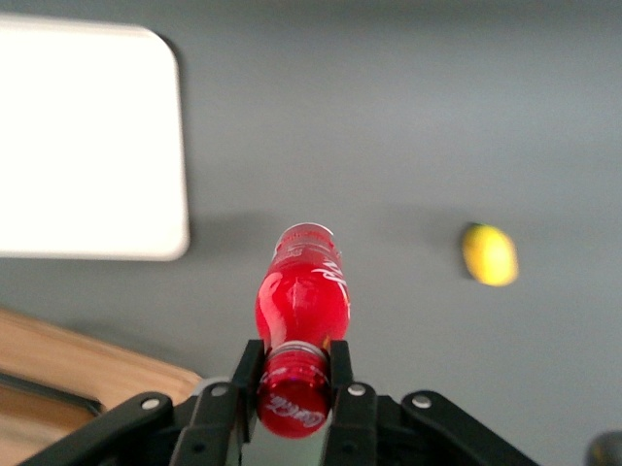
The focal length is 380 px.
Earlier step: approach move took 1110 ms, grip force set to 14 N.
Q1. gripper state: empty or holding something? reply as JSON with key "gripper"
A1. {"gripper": "holding something"}

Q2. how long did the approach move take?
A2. The approach move took 1110 ms.

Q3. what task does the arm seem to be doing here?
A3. picking up or moving a bottle

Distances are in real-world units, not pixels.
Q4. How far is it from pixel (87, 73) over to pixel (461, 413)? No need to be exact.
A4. Around 0.47 metres.

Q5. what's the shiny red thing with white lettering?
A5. It's a red Coca-Cola bottle.

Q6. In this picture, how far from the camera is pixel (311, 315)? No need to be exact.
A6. Somewhere near 0.16 metres.

